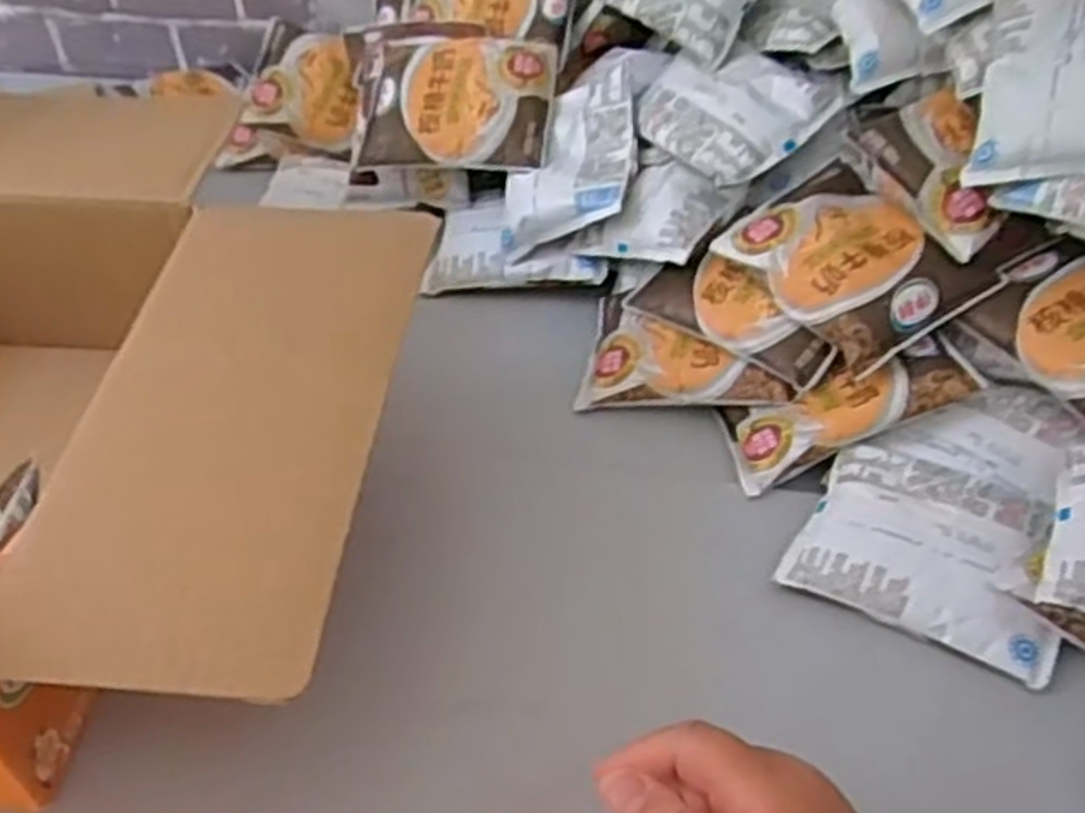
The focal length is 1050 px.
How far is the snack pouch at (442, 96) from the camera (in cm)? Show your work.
Edges: (365, 99), (551, 102)
Real size ≈ 12.3 cm
Size in the image = √((551 − 365)² + (102 − 99)²) = 186 px
Depth = focal length × real size / size in the image = 1050 × 12.3 / 186 = 69.4 cm
